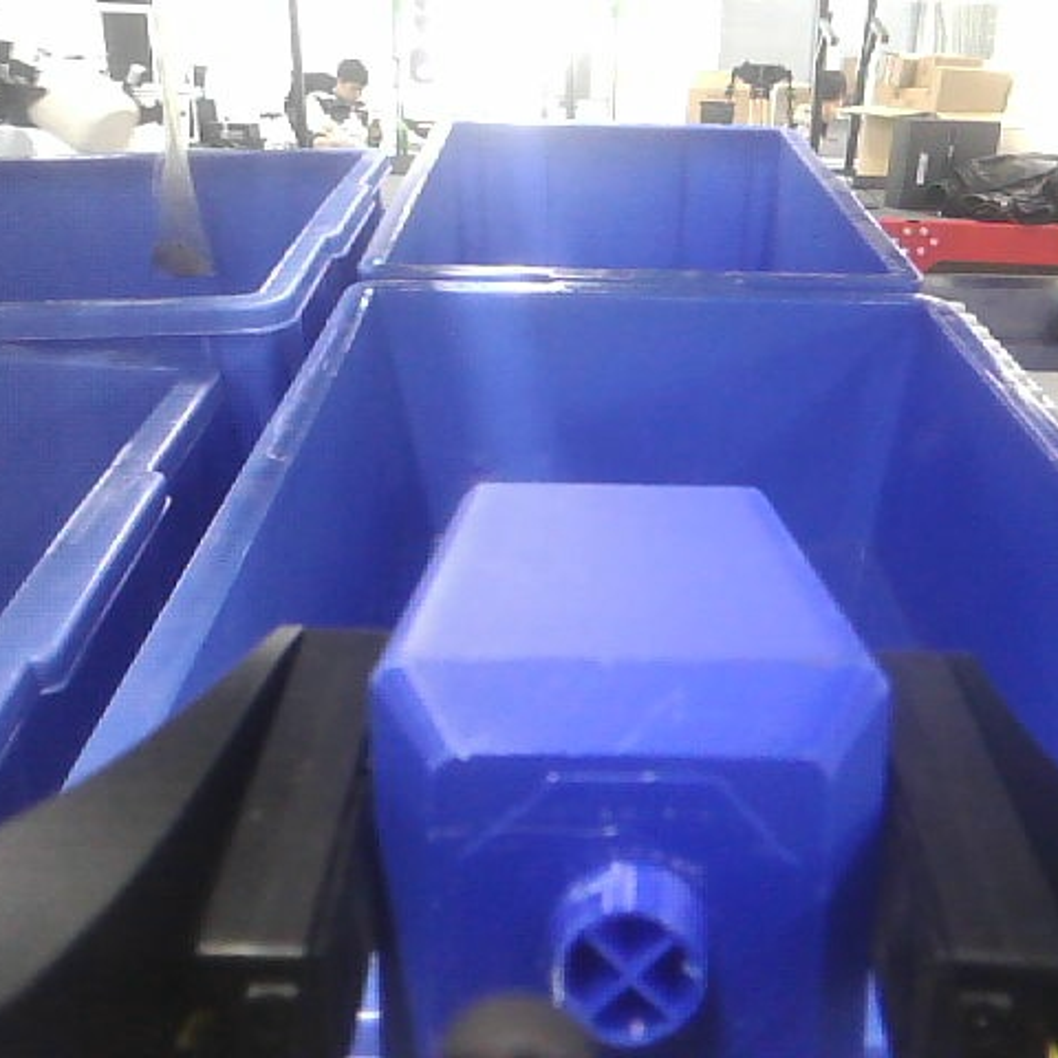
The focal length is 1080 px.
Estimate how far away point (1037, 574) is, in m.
0.48
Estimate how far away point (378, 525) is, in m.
0.58
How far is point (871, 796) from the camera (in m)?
0.09
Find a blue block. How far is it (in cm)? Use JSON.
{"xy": [620, 640], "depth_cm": 9.0}
